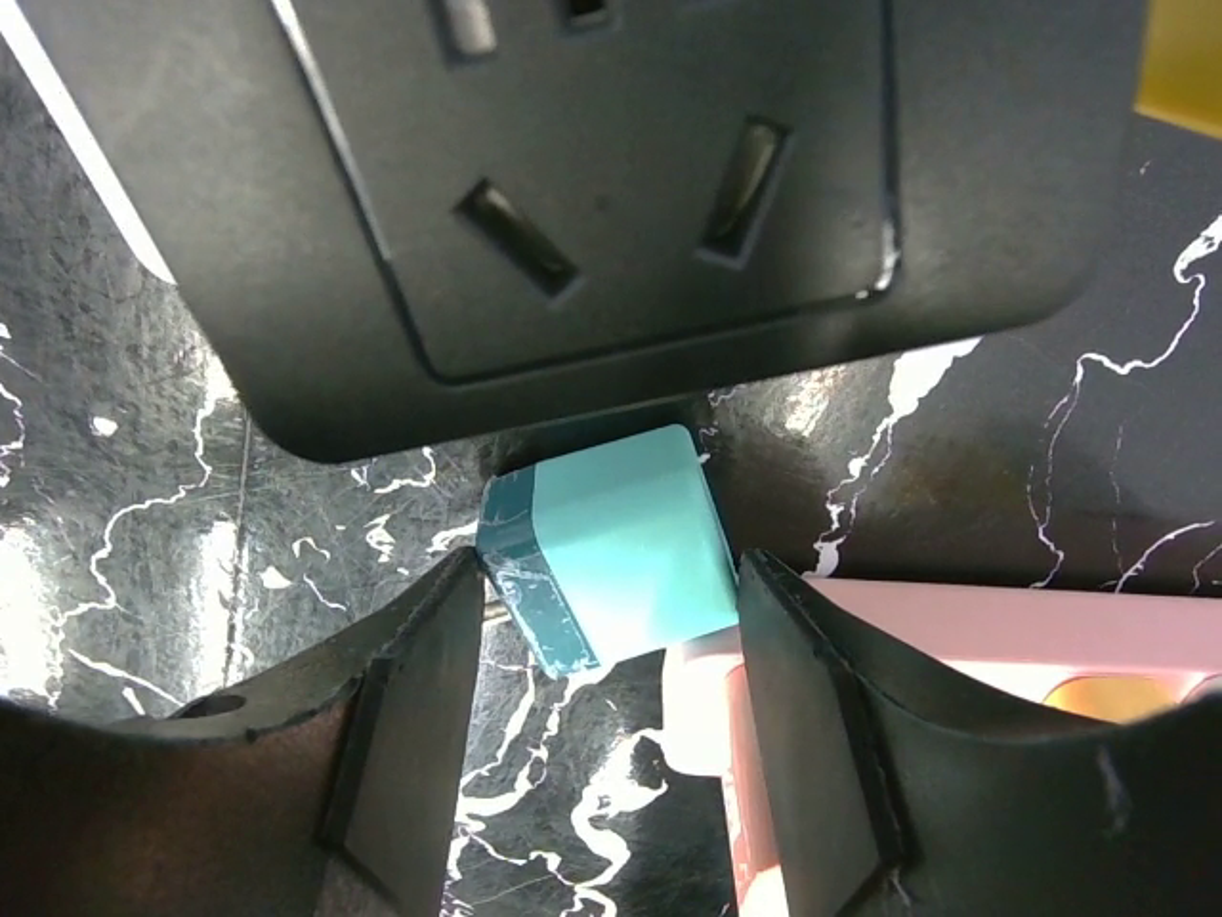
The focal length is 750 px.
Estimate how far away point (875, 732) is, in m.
0.070
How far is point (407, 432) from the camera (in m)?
0.053
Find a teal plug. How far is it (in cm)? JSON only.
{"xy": [600, 543], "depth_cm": 13.6}
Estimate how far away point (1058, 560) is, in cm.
17.9
